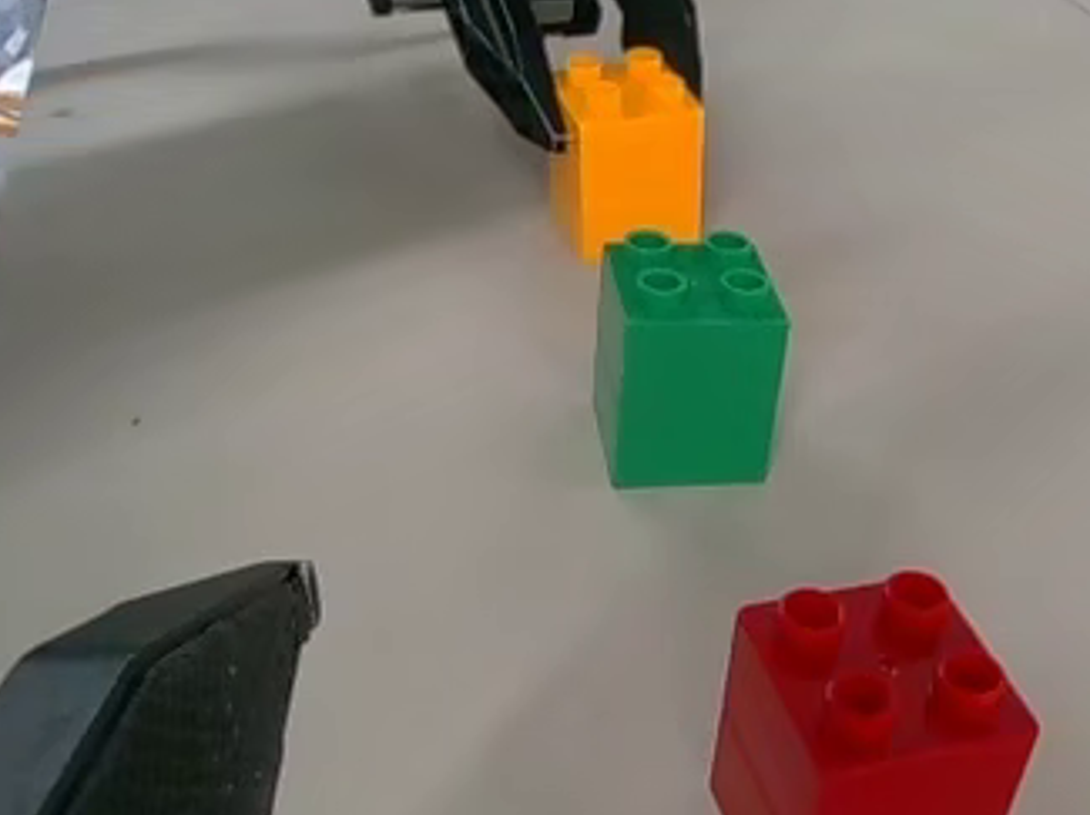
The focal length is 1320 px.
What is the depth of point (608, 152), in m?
0.313
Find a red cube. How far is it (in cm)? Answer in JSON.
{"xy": [877, 736], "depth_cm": 16.2}
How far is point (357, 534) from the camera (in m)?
0.243
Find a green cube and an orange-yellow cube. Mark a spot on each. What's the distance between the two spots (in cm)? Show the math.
Green cube: pixel (689, 316), depth ≈ 24.1 cm
Orange-yellow cube: pixel (632, 166), depth ≈ 31.7 cm
Gap across the image ≈ 4.8 cm
Depth gap = 31.7 - 24.1 = 7.6 cm
Straight-line distance = √(gap across the image² + depth gap²) = √(4.8² + 7.6²) = 9.0 cm
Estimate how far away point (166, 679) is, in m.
0.077
